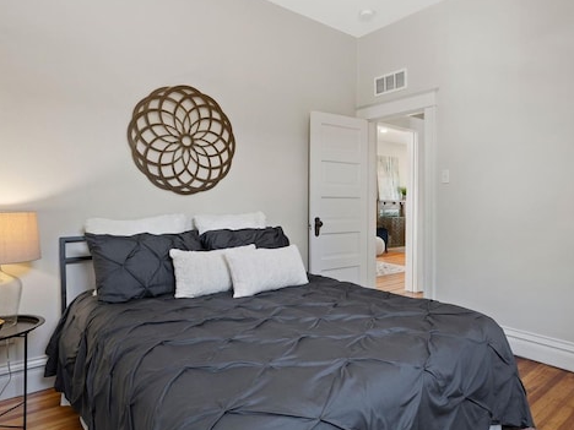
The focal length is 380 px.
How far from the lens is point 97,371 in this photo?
1639mm

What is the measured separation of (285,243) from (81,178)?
1.43 m

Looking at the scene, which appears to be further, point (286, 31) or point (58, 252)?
point (286, 31)

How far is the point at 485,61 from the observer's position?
297 cm

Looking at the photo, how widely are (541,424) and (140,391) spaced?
1.98 metres

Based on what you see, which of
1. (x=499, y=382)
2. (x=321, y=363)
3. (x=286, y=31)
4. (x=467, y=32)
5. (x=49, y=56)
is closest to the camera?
(x=321, y=363)

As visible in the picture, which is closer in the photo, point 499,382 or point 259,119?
point 499,382

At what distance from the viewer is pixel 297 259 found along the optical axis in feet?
8.28

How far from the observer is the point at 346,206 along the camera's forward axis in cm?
387

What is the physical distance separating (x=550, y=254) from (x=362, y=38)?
2.87m

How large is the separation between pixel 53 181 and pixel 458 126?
121 inches

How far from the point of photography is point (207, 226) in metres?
2.92

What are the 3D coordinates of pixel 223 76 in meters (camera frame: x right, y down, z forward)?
(-0.52, -1.18, 3.27)

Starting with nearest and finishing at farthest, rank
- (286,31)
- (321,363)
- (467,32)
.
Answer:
1. (321,363)
2. (467,32)
3. (286,31)

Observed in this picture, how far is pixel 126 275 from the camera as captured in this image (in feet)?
7.34

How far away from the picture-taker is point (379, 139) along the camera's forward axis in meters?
9.03

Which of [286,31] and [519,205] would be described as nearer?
[519,205]

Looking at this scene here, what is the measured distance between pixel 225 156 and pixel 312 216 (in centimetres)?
99

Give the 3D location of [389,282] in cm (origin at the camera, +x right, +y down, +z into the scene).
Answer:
(147, 96, 533)

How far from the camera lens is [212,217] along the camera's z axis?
2989 millimetres

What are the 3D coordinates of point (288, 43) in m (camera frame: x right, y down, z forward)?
(0.03, -1.66, 3.66)

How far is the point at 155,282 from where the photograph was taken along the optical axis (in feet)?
7.52

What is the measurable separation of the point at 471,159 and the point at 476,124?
297mm
